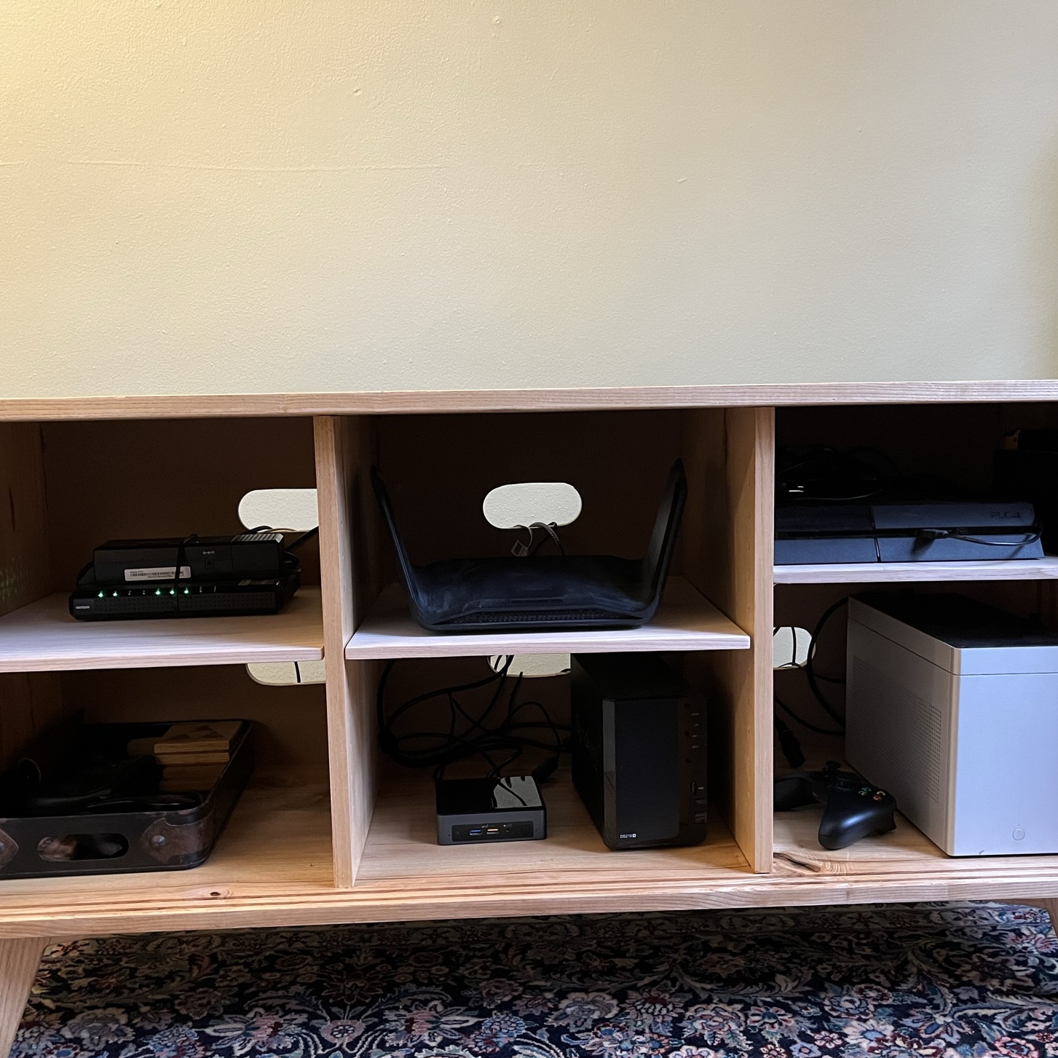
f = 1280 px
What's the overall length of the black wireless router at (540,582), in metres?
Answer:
I'd say 0.27 m.
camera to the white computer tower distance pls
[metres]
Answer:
1.28 m or so.
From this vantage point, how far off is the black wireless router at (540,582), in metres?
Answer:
Close to 1.31 m.
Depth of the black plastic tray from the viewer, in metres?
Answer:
The depth is 1.32 m.
